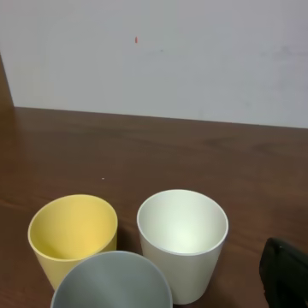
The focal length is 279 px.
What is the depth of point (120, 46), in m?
0.586
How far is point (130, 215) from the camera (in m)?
0.365
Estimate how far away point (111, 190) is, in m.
0.413
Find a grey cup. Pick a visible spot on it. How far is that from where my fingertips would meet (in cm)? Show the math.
Where the fingertips would meet: pixel (122, 252), depth ≈ 9.5 cm
Grey cup: pixel (111, 283), depth ≈ 22.5 cm
Forward = object depth - fingertip depth = 22.5 - 9.5 = 13.0 cm
Right of the fingertips ≈ -1.0 cm
Down from the fingertips ≈ 7.1 cm
Distance = √(forward² + right² + down²) = √(13.0² + (-1.0)² + 7.1²) = 14.8 cm
